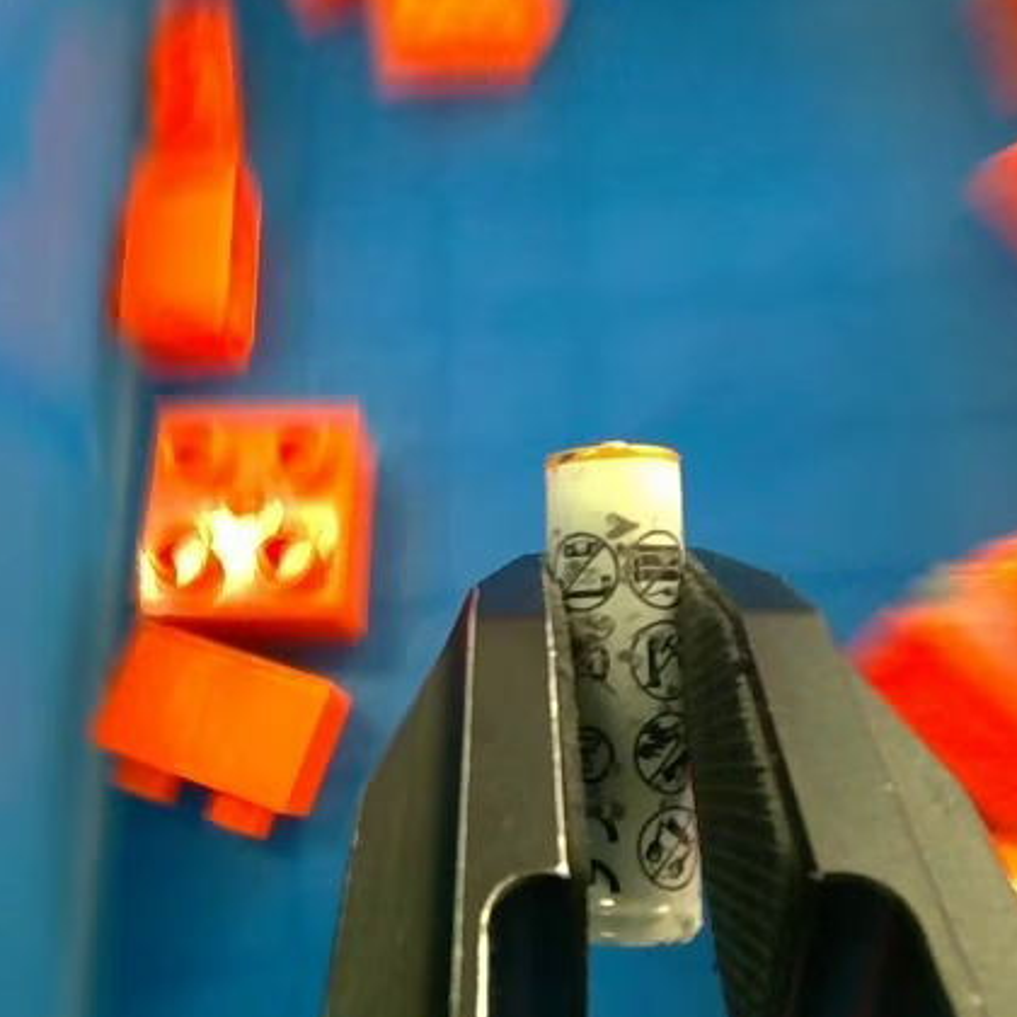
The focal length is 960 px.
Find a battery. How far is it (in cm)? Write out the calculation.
Position in the image: (618, 693)
Edges: (610, 443), (635, 946)
Apparent size = √((635 - 610)² + (946 - 443)²) = 504 px
True size ≈ 4.9 cm
Distance from the camera = focal length · true size / apparent size = 960 · 4.9 / 504 = 9.3 cm
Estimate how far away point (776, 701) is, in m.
0.068
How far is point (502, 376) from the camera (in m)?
0.169
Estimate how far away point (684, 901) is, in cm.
8.9
